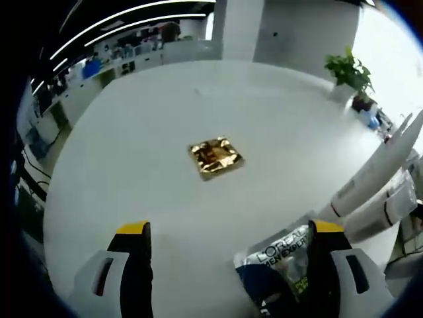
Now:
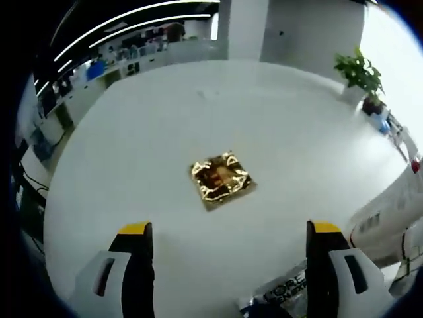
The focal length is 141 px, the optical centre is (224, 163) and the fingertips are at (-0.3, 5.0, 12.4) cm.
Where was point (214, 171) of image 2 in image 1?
[210, 150]
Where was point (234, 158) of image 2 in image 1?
[226, 141]
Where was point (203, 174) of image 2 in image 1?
[200, 152]
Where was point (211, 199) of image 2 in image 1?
[207, 171]
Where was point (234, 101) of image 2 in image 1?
[228, 97]
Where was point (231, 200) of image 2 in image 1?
[225, 172]
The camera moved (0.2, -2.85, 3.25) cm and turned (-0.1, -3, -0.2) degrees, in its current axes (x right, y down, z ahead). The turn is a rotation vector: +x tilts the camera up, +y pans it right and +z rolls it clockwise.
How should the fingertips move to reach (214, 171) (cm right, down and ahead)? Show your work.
Same point in image 1: (210, 150)
Lens distortion: small
Without the rotation = (210, 150) rotated by (0.1, 3, 0.2) degrees = (217, 150)
Shift in y = 150 - 171 = -21 px
Pixels from centre = 150 - 163 = -13 px
Depth = (focal length * move down - pixels from centre * move ahead) / shift = (141 * (-2.85) - (-13) * 3.25) / (-21) = (-401.85 - (-42.25)) / (-21) = -359.6 / (-21) = 17.1 cm
Right of the camera = (x - centre x) * depth / focal length = (214 - 224) * 17.1 / 141 = -1.2 cm
Down from the camera = (y - centre y) * depth / focal length = (171 - 163) * 17.1 / 141 = 1.0 cm
Offset = (right, down, depth) - fingertips = (-1.2, 1.0, 17.1) - (-0.3, 5.0, 12.4) = (-0.9, -4.0, 4.7) cm
If I closed now, would that point be between the fingertips? no
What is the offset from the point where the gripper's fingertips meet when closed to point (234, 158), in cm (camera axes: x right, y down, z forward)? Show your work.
Same point in image 1: (226, 141)
Lens distortion: small
Without the rotation = (226, 141) rotated by (0.1, 3, 0.2) degrees = (233, 141)
Shift in y = 141 - 158 = -17 px
Pixels from centre = 141 - 163 = -22 px
Depth = (focal length * move down - pixels from centre * move ahead) / shift = (141 * (-2.85) - (-22) * 3.25) / (-17) = (-401.85 - (-71.5)) / (-17) = -330.35 / (-17) = 19.4 cm
Right of the camera = (x - centre x) * depth / focal length = (234 - 224) * 19.4 / 141 = 1.4 cm
Down from the camera = (y - centre y) * depth / focal length = (158 - 163) * 19.4 / 141 = -0.7 cm
Offset = (right, down, depth) - fingertips = (1.4, -0.7, 19.4) - (-0.3, 5.0, 12.4) = (1.7, -5.7, 7.0) cm
If I closed now, would that point be between the fingertips? no
